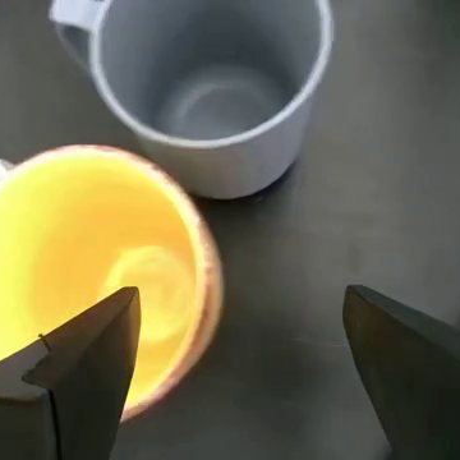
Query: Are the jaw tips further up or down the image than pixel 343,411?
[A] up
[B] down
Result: [A]
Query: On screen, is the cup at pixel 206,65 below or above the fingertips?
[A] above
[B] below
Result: [A]
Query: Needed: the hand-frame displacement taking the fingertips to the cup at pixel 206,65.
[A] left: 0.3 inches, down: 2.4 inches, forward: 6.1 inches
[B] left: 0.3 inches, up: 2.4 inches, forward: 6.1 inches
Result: [B]
